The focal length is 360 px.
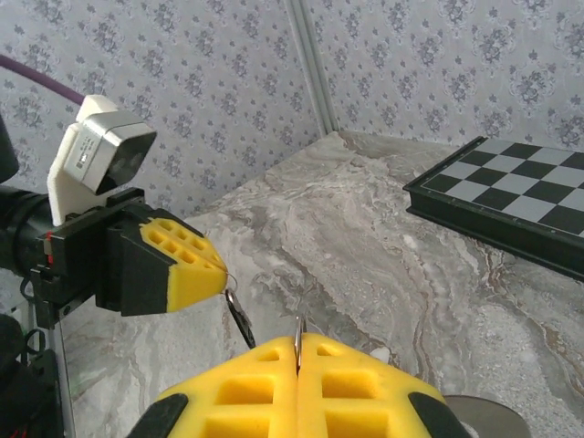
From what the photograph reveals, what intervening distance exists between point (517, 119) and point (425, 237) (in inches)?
11.10

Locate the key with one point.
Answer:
(242,319)

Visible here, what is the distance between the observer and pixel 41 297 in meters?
0.203

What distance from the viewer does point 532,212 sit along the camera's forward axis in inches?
15.68

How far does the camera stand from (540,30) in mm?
490

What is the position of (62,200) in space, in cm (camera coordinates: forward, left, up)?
(20.8, 13.6, 1.1)

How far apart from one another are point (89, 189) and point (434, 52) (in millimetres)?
626

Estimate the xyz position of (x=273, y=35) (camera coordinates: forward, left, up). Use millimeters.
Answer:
(809, 46, 421)

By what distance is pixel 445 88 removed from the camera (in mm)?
645

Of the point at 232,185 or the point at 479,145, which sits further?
the point at 232,185

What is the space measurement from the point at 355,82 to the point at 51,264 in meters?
0.757

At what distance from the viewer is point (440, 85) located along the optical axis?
65.1 cm

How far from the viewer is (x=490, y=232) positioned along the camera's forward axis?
428mm

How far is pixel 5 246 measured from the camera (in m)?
0.222

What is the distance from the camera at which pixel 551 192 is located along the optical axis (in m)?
0.417

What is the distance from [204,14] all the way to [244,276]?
0.542 metres

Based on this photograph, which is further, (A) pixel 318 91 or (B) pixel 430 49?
(A) pixel 318 91

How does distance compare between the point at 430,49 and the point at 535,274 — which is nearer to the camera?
the point at 535,274
